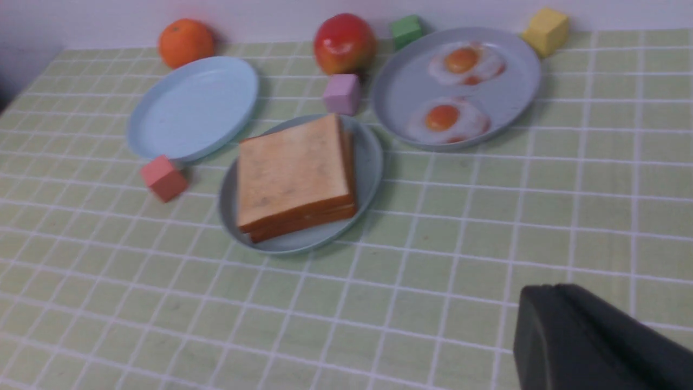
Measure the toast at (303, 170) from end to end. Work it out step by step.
Real size ≈ 11.7 cm
Opposite edges: (238, 189), (345, 158)
Size in the image = sqrt((345 - 238)^2 + (189 - 158)^2) = 111 px
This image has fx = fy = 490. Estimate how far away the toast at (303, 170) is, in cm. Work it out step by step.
Distance = focal length * real size / size in the image = 490 * 11.7 / 111 = 51.6 cm
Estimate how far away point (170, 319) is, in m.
0.494
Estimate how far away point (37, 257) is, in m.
0.594
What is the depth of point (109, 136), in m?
0.697
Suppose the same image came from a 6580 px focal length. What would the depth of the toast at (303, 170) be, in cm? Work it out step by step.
Distance = focal length * real size / size in the image = 6580 * 11.7 / 111 = 693.6 cm
